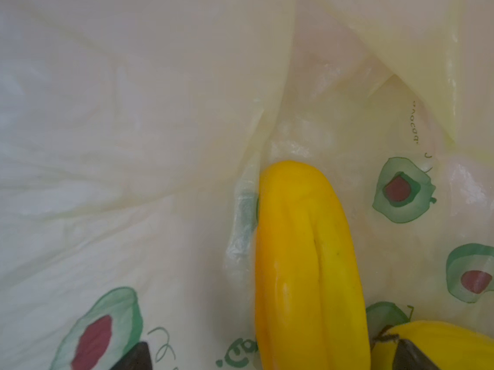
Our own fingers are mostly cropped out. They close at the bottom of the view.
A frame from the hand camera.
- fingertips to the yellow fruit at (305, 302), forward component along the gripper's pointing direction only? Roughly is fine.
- 0.03 metres
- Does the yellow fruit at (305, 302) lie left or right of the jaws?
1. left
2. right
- 2.
